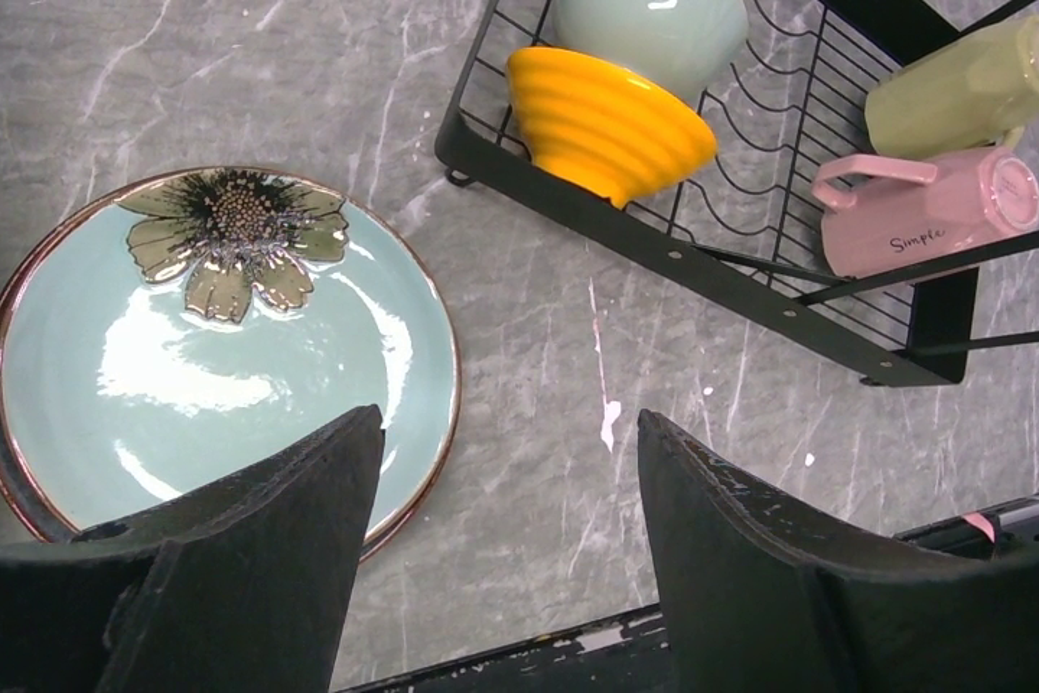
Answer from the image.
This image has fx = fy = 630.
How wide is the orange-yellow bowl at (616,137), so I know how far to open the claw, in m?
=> ~0.062 m
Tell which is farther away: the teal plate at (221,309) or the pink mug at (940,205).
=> the pink mug
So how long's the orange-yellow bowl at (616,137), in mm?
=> ~108 mm
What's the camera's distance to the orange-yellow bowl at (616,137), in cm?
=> ~30.9 cm
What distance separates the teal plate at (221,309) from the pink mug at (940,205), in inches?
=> ~16.8 in
